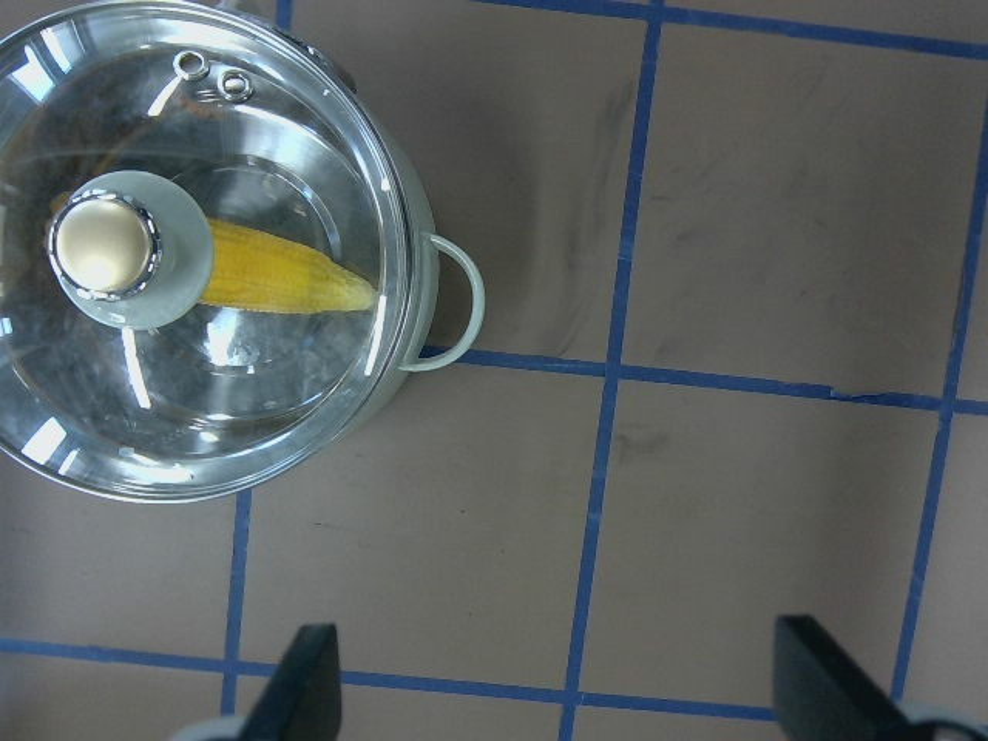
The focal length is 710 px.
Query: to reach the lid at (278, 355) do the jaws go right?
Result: No.
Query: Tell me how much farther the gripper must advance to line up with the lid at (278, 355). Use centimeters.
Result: The fingertips would come level with the lid at (278, 355) after a forward move of 28.3 centimeters.
